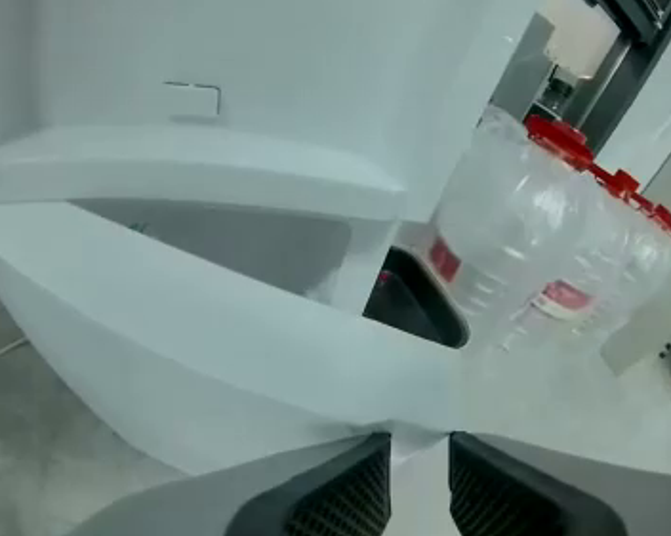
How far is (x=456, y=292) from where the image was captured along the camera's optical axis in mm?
483

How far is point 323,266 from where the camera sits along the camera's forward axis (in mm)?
279

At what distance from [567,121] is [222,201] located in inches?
54.00

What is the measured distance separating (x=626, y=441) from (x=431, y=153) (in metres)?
0.966

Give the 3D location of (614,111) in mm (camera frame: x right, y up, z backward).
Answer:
(988, 636, -684)

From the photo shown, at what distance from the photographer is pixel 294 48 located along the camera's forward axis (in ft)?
0.429

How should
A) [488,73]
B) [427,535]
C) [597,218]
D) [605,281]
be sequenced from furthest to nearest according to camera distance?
[605,281] → [597,218] → [427,535] → [488,73]

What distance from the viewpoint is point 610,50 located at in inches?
25.57

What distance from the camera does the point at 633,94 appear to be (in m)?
0.602

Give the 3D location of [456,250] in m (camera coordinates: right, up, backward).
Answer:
(0.201, 0.032, -0.453)

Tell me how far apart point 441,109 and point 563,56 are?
1.390 metres

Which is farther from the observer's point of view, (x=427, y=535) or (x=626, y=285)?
(x=626, y=285)

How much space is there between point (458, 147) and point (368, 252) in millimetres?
120

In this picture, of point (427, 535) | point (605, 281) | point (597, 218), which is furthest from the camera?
point (605, 281)

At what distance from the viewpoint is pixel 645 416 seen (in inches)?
20.18

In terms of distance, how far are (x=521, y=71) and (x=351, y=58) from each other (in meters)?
1.179

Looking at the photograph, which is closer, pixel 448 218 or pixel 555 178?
pixel 555 178

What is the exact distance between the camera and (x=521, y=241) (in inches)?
14.98

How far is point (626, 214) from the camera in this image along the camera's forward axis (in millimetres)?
415

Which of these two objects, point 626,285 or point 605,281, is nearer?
point 605,281

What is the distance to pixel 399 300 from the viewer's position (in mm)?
513

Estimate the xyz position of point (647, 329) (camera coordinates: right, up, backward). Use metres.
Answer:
(0.972, -0.184, -0.556)

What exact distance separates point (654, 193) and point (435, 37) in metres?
1.078
